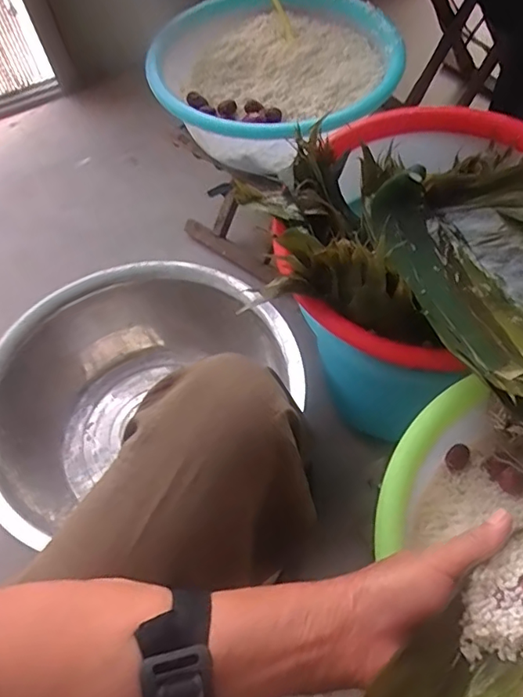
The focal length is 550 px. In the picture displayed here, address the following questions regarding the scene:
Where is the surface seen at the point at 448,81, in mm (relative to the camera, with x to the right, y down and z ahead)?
(499, -712, 1454)

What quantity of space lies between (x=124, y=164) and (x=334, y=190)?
82.8 centimetres

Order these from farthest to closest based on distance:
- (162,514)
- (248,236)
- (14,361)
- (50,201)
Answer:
(50,201)
(248,236)
(14,361)
(162,514)

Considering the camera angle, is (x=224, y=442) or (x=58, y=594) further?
(x=224, y=442)

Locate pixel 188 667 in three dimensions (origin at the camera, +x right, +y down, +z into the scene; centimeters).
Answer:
(-3.7, 16.1, 27.3)

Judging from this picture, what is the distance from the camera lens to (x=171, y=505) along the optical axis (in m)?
0.337

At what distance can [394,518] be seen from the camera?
1.497 feet

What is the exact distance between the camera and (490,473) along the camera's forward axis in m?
0.514

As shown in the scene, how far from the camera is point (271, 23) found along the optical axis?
958 mm

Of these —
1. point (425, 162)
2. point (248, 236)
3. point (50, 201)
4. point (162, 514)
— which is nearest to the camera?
point (162, 514)

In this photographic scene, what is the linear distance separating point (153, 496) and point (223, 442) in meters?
0.054

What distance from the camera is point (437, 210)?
68.8cm

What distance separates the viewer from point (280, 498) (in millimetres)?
383

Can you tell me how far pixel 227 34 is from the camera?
93.3 cm

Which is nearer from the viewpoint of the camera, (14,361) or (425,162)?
(425,162)

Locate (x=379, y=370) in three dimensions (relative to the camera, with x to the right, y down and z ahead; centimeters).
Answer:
(16.4, 3.1, 75.6)

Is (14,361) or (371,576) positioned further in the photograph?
(14,361)

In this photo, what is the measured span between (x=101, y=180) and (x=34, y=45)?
46.64 inches

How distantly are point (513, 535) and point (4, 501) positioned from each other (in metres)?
0.629

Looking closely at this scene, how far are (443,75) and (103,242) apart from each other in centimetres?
98.3

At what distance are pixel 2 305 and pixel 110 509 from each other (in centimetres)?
90.4

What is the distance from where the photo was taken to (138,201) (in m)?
1.309

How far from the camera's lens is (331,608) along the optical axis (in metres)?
0.303
